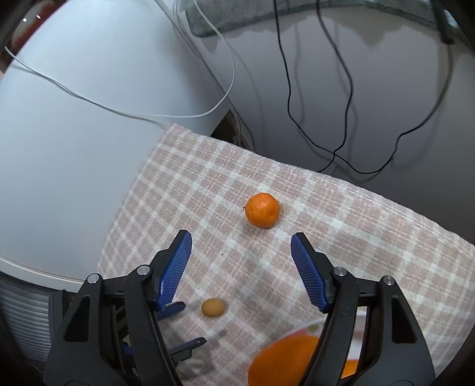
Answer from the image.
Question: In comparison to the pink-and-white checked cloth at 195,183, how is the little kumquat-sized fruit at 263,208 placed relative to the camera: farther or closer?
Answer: Closer

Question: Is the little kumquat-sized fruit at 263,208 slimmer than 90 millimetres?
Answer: Yes

